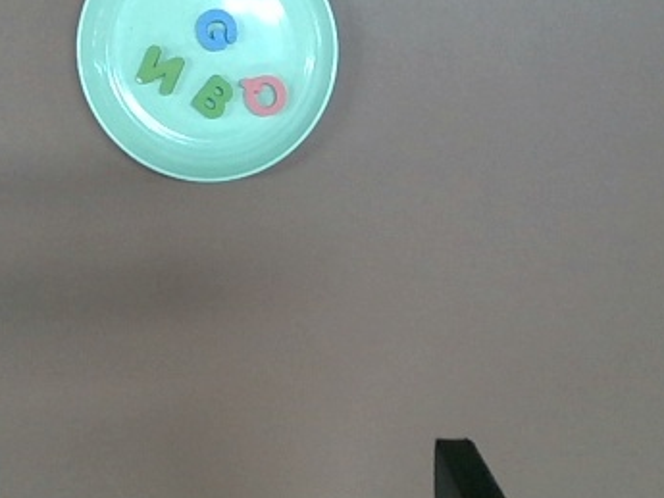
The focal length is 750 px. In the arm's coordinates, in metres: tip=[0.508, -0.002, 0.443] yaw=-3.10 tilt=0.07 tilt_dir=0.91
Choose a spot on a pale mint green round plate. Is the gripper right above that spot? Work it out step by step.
Pale mint green round plate: pixel (112, 104)
Spot straight below the gripper: (268, 165)
Gap right in the picture ≈ -0.121 m
Gap up in the picture ≈ 0.051 m
Picture right, in the arm's axes = (cos(yaw), sin(yaw)) = (cos(-3.10), sin(-3.10)) = (-0.999, -0.042)
Picture up, in the arm's axes = (-sin(yaw), cos(yaw)) = (0.042, -0.999)
Move = gap right * picture right + gap up * picture up = -0.121 * (-0.999, -0.042) + 0.051 * (0.042, -0.999) = (0.123, -0.046) m
Goal = tip + move = (0.508, -0.002) + (0.123, -0.046) = (0.631, -0.048) m
Length of the move = sqrt(0.123^2 + (-0.046)^2) = 0.131 m
Lined up (within 0.02 m)? 0.131 >= 0.02, so no
